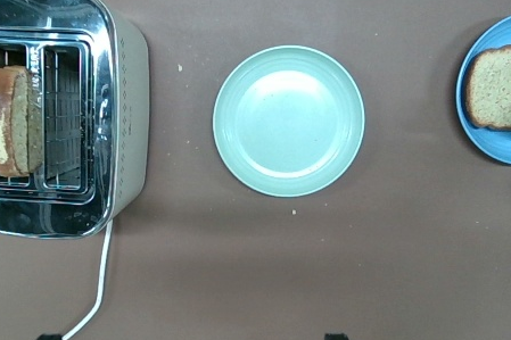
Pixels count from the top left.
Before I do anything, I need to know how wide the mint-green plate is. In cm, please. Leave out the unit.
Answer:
19.8
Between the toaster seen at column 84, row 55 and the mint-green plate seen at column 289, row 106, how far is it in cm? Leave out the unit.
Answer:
28.3
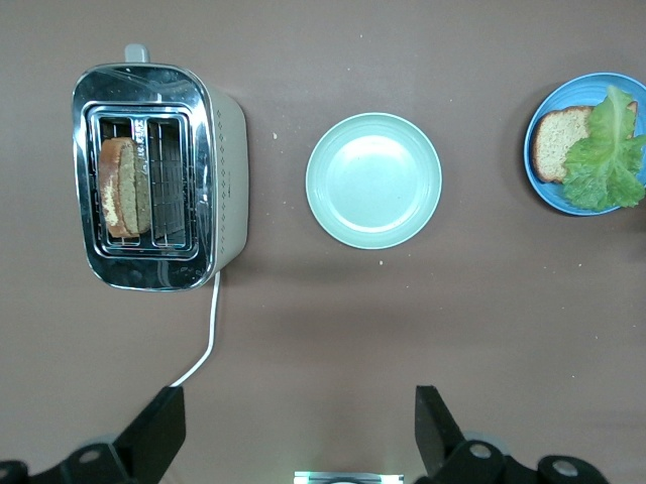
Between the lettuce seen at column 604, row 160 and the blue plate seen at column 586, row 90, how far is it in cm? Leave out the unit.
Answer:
10.7
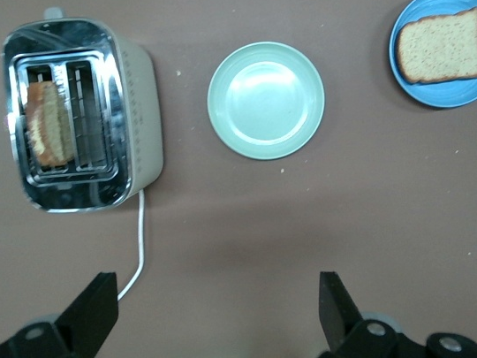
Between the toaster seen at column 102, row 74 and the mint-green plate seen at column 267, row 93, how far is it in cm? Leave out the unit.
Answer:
27.9
